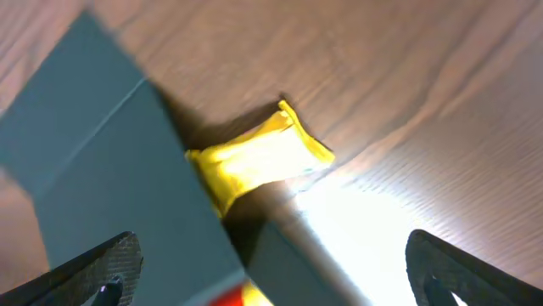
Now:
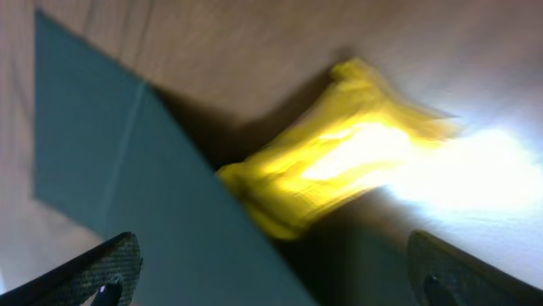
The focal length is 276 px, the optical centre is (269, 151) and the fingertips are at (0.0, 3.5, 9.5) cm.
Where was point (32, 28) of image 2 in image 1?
[73, 18]
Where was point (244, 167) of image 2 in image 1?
[203, 153]
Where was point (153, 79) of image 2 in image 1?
[155, 77]
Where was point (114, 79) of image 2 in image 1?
[125, 68]
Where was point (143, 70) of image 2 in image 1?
[150, 69]
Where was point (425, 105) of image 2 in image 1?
[318, 140]
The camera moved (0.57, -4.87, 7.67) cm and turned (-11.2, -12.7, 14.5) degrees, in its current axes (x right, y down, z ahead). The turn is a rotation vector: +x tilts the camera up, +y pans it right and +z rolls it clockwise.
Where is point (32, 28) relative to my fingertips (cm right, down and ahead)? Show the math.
Match in image 1: (73, 18)
Lens distortion: small
Without the rotation = (73, 18) rotated by (11.2, 12.7, -14.5) degrees = (109, 15)
Parallax in x = 109 - 32 = 77 px
Pixels from centre = 109 - 269 = -160 px
Depth = (focal length * move right - pixels from centre * move ahead) / parallax = (276 * 0.57 - (-160) * 7.67) / 77 = (157.32 - (-1227.2)) / 77 = 1384.52 / 77 = 18.0 cm
Right of the camera ≈ -15.6 cm
Down from the camera ≈ -8.2 cm
Offset = (right, down, depth) - fingertips = (-15.6, -8.2, 18.0) - (0.0, 3.5, 9.5) = (-15.6, -11.7, 8.5) cm
Between the fingers? no
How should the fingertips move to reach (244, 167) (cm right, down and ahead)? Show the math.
Match in image 1: (203, 153)
Lens distortion: small
Without the rotation = (203, 153) rotated by (11.2, 12.7, -14.5) degrees = (260, 108)
Parallax in y = 108 - 167 = -59 px
Pixels from centre = 108 - 151 = -43 px
Depth = (focal length * move down - pixels from centre * move ahead) / parallax = (276 * (-4.87) - (-43) * 7.67) / (-59) = (-1344.12 - (-329.81)) / (-59) = -1014.31 / (-59) = 17.2 cm
Right of the camera = (x - centre x) * depth / focal length = (244 - 269) * 17.2 / 276 = -1.6 cm
Down from the camera = (y - centre y) * depth / focal length = (167 - 151) * 17.2 / 276 = 1.0 cm
Offset = (right, down, depth) - fingertips = (-1.6, 1.0, 17.2) - (0.0, 3.5, 9.5) = (-1.6, -2.5, 7.7) cm
Between the fingers? no
